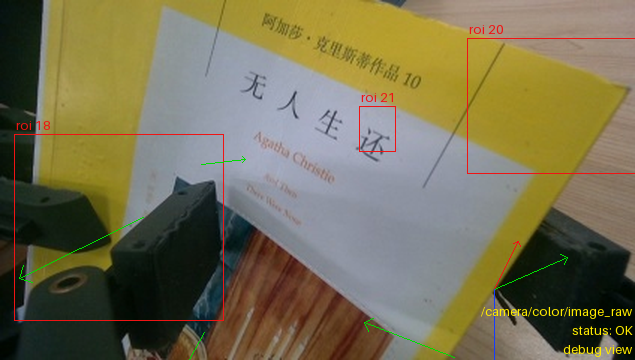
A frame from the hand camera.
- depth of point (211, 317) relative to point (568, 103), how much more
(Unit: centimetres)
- The front-to-back separation from point (568, 103) back to point (211, 317) is 4.3 cm.
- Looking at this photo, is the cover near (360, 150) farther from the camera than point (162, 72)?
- No
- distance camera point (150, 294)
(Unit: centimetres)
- The z-distance from the camera to point (150, 294) is 6.1 cm.
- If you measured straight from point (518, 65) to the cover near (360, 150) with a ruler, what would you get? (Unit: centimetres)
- Measured point to point, point (518, 65) and the cover near (360, 150) are 3.7 cm apart.
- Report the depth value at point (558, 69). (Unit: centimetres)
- The camera is separated from point (558, 69) by 6.2 cm.
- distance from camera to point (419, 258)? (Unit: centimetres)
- The camera sees point (419, 258) at a depth of 7.8 cm.
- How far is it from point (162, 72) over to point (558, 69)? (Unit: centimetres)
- Measured in 3D, the distance from point (162, 72) to point (558, 69) is 10.3 cm.
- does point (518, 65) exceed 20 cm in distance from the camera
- No
